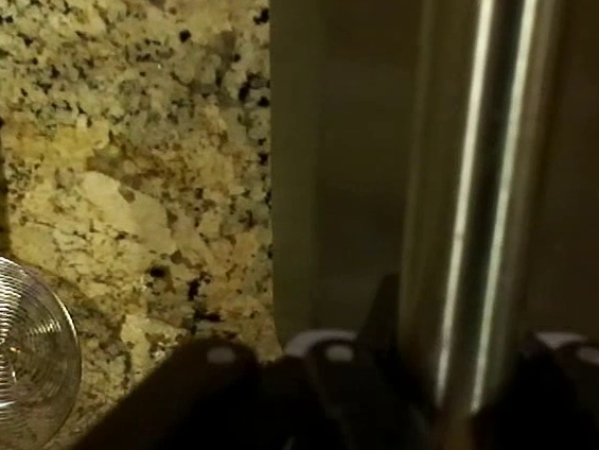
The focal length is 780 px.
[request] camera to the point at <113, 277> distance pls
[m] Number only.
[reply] 0.520
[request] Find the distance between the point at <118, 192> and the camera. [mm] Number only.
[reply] 495
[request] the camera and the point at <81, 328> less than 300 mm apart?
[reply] no
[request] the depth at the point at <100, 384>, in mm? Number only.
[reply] 555
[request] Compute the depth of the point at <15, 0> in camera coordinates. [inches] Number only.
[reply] 17.6
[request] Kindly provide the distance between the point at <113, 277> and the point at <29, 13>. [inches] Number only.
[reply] 6.9
